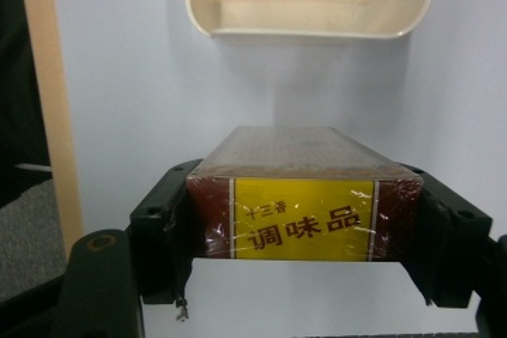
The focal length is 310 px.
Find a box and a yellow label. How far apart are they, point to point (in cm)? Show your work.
Box: pixel (302, 197), depth: about 7.8 cm
Yellow label: pixel (302, 217), depth: about 7.9 cm
Offset in the image plane: about 0.5 cm
Depth offset = 7.9 - 7.8 = 0.1 cm
Total distance = sqrt(offset in the image plane^2 + depth offset^2) = sqrt(0.5^2 + 0.1^2) = 0.5 cm
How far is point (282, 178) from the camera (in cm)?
7.7
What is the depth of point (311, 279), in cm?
31.6
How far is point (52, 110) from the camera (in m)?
0.267
